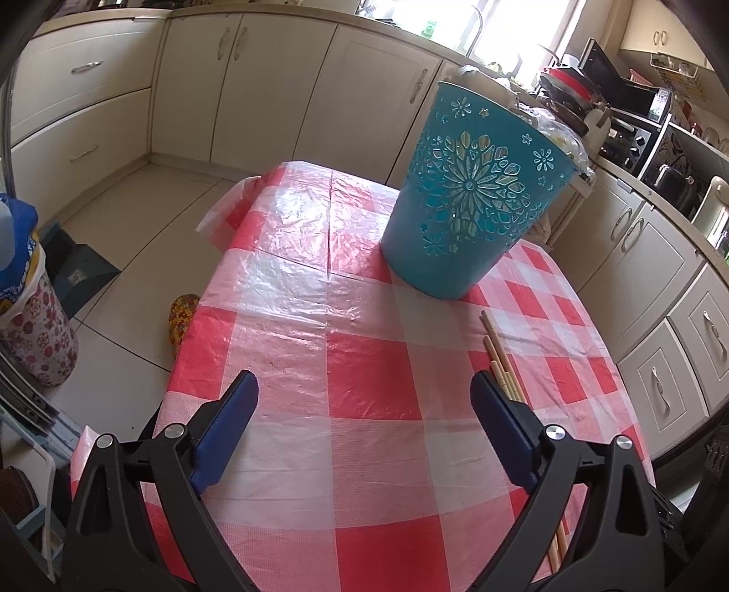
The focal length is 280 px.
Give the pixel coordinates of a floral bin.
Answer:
(32, 328)

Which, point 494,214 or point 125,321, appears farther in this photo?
point 125,321

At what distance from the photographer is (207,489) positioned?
0.087 meters

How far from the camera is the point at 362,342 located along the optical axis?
0.183 metres

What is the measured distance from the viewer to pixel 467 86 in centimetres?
64.7

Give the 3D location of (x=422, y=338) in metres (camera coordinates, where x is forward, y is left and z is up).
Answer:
(0.206, -0.045, -0.032)

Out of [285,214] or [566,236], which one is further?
[566,236]

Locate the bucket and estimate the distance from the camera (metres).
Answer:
(474, 205), 0.181 metres

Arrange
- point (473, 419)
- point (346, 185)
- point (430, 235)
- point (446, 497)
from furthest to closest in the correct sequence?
point (346, 185)
point (430, 235)
point (473, 419)
point (446, 497)

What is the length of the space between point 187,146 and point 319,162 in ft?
2.066

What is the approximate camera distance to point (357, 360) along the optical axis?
0.560ft

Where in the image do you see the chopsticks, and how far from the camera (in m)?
(501, 360), 0.218 m

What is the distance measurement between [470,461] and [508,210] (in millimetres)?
172

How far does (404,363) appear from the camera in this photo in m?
0.183

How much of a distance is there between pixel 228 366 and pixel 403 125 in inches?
40.10

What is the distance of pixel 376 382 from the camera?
6.46 inches

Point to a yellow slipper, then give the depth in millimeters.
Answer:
(182, 314), 489 millimeters

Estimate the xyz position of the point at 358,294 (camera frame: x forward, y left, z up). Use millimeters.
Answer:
(213, 3, 1)

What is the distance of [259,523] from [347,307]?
150mm

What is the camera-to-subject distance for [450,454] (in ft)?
0.471

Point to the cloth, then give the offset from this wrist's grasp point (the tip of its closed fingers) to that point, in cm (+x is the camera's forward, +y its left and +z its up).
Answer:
[365,319], offset (6.7, -0.2, 1.8)

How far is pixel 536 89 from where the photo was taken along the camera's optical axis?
1020 millimetres
